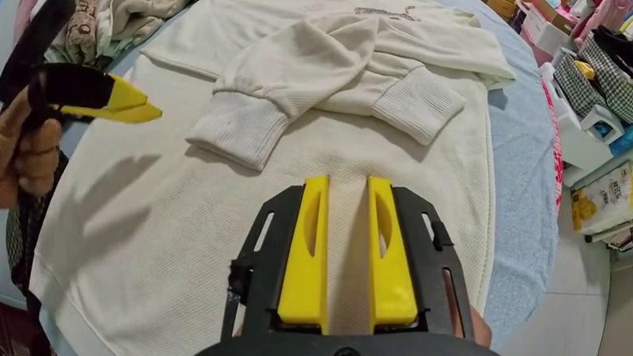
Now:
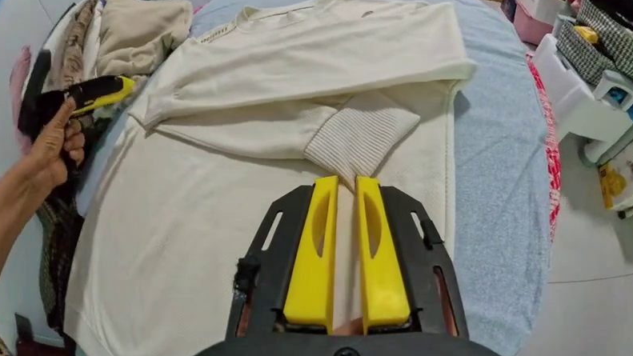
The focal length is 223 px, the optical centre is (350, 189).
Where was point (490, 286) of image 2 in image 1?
[517, 246]
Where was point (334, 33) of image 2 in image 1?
[381, 17]
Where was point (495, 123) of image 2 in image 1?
[518, 123]
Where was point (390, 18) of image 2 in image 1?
[431, 17]
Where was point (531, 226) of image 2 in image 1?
[544, 205]
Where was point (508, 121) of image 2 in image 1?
[527, 123]
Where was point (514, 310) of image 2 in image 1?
[535, 269]
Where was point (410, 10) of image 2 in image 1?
[447, 14]
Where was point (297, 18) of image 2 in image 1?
out of view
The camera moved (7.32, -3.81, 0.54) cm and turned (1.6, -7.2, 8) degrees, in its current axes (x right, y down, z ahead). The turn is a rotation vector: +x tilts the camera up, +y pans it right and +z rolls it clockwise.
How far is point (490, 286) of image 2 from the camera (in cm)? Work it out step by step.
Same point in image 1: (517, 246)
Lens distortion: too large to triangulate
Depth: about 13.8 cm
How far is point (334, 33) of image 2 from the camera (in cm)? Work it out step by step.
Same point in image 1: (381, 17)
Lens distortion: too large to triangulate
Depth: about 29.6 cm
